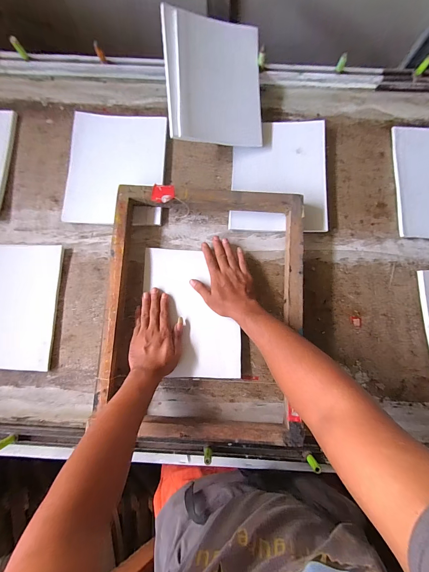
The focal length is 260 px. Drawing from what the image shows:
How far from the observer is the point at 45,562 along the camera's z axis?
0.781ft

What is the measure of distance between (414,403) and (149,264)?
619mm

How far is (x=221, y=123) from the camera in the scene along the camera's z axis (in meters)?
0.584

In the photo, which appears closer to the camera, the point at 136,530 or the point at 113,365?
the point at 113,365

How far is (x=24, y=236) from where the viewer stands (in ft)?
1.931

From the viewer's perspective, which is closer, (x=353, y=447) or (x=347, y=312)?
(x=353, y=447)

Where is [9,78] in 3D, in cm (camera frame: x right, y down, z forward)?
(-48.2, -48.6, 61.6)

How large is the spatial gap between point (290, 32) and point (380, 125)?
2.348 feet

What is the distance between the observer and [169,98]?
557 millimetres

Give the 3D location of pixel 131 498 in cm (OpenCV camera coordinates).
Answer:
(-29.8, 76.1, 94.3)

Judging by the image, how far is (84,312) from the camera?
1.879 ft

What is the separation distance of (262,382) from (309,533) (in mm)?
239

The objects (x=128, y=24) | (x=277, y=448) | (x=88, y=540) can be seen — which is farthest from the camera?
(x=128, y=24)

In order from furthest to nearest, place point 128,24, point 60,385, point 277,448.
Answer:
point 128,24
point 60,385
point 277,448

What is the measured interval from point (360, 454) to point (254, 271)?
38.5cm

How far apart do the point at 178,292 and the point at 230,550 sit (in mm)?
408

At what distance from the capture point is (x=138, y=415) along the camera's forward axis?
427mm

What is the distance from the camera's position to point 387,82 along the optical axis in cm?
61.6

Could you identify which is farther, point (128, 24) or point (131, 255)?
point (128, 24)

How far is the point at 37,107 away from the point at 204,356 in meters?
0.700

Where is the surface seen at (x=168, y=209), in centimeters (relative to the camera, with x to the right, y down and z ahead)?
(-10.7, -17.6, 60.5)

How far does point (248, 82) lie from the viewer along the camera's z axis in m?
0.593

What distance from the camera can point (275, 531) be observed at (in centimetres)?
33.8
